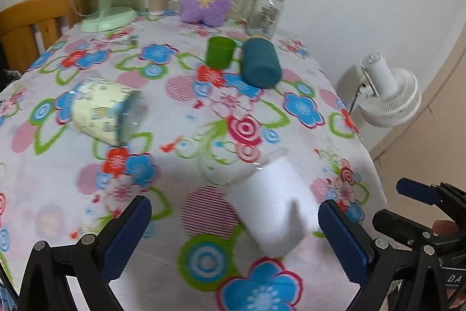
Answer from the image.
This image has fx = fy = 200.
- Width of the upright green cup at (x=219, y=51) please. Give it in m. Return JSON.
- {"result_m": 0.046}
- Give the 3D distance separating the upright green cup at (x=219, y=51) and the floral tablecloth at (x=173, y=169). Give it in m. Return JSON.
- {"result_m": 0.213}
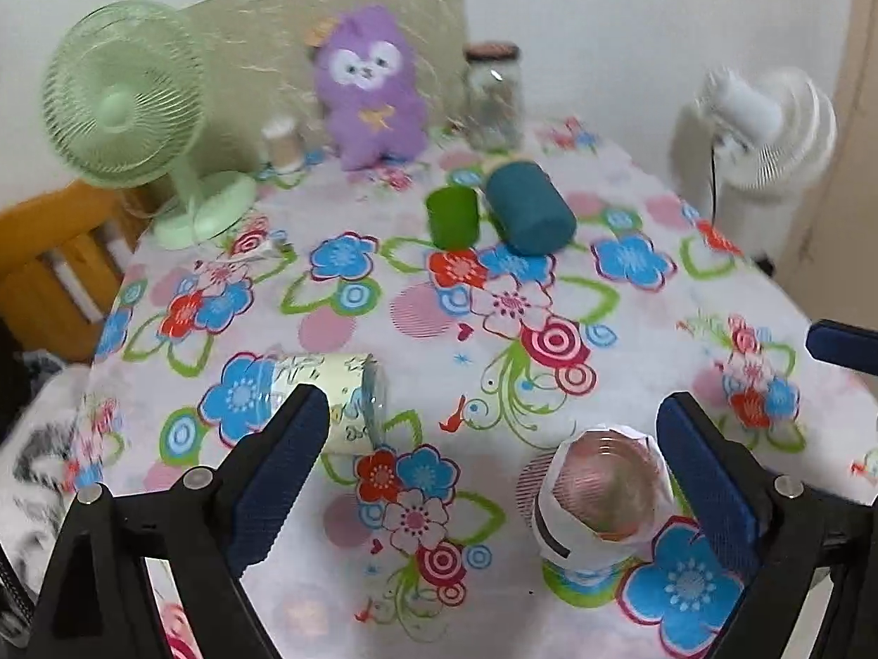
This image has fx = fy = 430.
- Give the 3D distance separating the green cup at (x=452, y=215) and the desk at (x=373, y=314). Give it in m. Return JSON.
- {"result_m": 0.114}
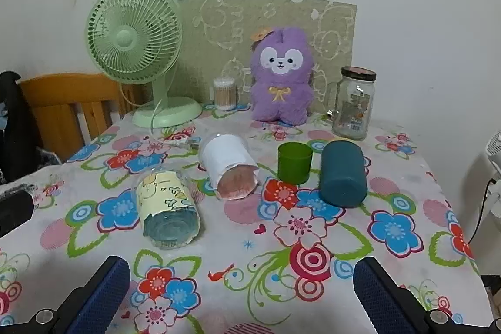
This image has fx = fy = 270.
- Give the 3D distance separating the white-wrapped cup at (x=228, y=164) and the dark teal cup at (x=342, y=173). Give it in m. Return JSON.
- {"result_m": 0.144}
